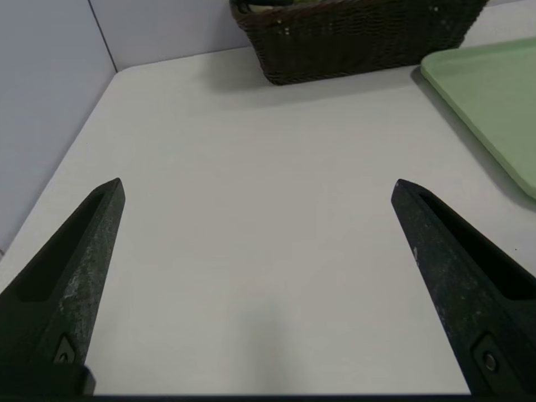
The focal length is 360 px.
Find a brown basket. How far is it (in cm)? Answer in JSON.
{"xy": [330, 38], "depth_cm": 39.7}
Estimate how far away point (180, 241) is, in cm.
30.1
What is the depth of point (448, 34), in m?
0.40
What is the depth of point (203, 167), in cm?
36.5
